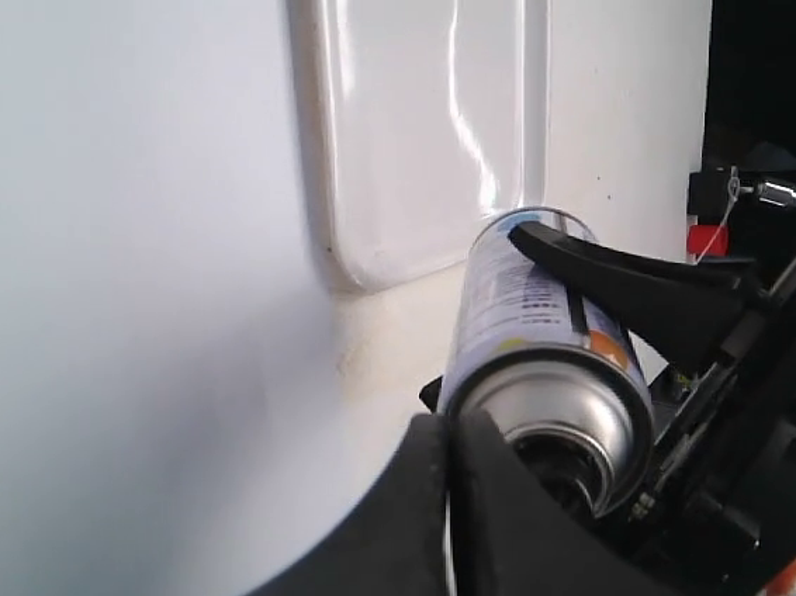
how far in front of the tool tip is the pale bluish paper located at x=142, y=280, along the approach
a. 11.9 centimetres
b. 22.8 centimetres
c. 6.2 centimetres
a

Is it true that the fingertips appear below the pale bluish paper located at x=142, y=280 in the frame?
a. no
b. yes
b

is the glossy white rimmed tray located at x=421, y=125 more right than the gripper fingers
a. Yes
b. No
b

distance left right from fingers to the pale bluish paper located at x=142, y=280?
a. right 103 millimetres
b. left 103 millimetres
b

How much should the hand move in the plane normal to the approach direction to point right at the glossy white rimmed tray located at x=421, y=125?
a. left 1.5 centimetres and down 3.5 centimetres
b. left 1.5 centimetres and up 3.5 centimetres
b

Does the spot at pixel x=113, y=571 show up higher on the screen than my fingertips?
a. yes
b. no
b

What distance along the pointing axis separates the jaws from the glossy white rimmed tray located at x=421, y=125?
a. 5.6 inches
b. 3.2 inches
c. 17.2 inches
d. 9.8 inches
d

